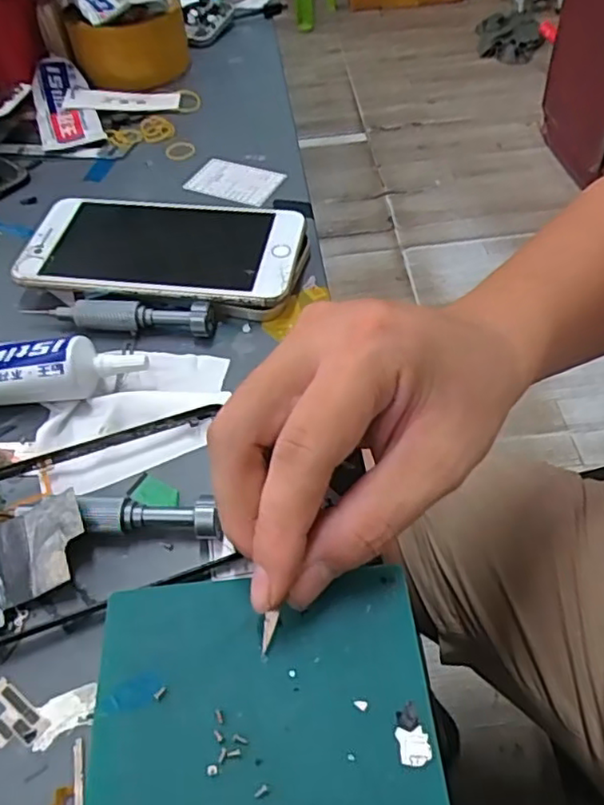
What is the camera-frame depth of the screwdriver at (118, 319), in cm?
34.1
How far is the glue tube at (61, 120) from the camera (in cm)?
50.1
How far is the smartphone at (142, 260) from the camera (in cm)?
36.5
